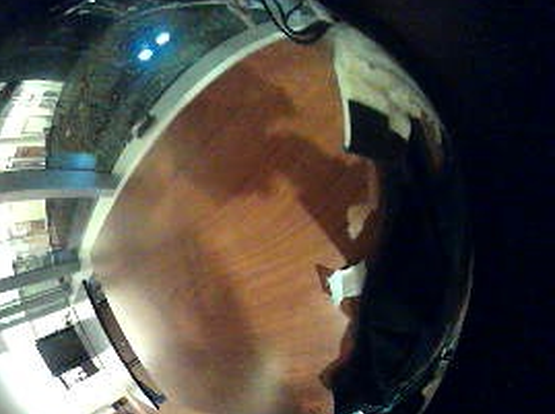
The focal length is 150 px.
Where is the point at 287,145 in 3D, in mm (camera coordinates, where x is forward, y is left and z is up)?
(179, -15, 67)

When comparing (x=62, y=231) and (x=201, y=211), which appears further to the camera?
(x=62, y=231)

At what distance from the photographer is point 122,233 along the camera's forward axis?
7.75 inches

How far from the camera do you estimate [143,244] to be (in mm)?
189

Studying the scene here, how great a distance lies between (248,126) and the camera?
0.606 ft

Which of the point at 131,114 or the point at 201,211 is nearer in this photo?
the point at 201,211

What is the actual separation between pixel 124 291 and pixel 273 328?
1.107 ft

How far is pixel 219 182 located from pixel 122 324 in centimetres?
47.2

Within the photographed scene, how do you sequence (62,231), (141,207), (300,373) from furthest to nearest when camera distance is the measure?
(62,231) → (141,207) → (300,373)

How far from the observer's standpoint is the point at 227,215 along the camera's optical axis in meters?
0.180

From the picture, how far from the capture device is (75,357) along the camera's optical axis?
100 millimetres

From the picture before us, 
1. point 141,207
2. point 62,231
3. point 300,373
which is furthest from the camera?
point 62,231

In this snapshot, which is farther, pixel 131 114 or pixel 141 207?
pixel 131 114

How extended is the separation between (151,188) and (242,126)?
16.7cm

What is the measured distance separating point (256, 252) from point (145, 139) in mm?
751

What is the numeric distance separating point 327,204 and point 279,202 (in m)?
0.049

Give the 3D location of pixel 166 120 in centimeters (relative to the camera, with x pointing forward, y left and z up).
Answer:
(51.9, 40.5, 40.5)

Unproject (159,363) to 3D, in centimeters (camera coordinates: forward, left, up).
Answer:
(16.8, 23.6, -38.0)

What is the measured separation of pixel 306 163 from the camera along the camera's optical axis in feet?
0.579

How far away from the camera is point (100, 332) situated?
0.201 metres

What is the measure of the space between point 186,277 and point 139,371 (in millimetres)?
3256

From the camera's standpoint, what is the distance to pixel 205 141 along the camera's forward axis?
189mm

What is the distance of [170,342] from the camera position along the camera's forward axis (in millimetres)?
172
